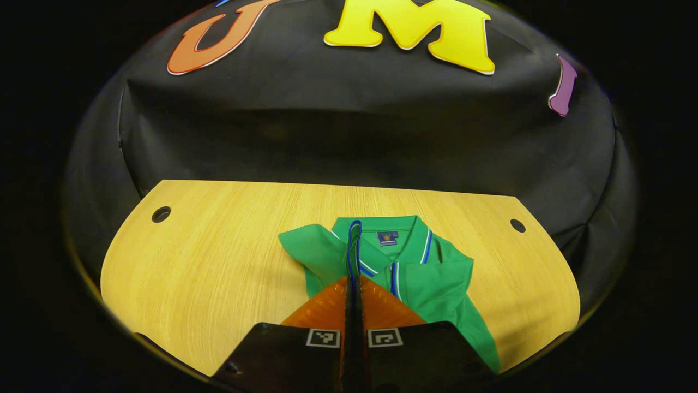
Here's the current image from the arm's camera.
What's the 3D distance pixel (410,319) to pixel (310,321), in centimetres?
Estimated: 5.5 cm.
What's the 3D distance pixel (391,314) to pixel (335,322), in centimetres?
Estimated: 3.3 cm.
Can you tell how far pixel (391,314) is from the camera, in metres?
Around 0.078 m.
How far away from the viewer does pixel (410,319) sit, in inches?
Close to 2.7 in.
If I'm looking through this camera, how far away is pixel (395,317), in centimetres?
Somewhere near 7.4 cm.
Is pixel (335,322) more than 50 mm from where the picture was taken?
Yep
